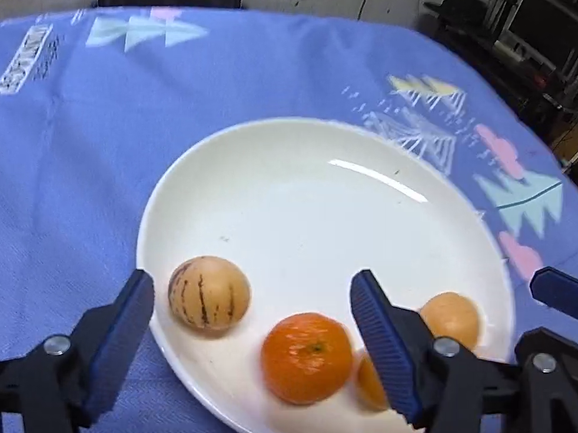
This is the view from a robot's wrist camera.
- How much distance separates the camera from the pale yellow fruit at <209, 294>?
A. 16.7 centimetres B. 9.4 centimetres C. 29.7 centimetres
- A.
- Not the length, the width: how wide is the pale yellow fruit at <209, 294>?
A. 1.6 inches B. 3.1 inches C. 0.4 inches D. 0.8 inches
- A.
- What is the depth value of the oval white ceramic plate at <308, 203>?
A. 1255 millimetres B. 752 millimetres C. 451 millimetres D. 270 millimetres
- D.
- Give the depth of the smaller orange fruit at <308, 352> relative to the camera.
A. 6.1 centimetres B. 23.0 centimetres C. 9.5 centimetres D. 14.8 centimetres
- D.
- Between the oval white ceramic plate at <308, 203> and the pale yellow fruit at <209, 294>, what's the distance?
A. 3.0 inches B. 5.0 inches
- B.
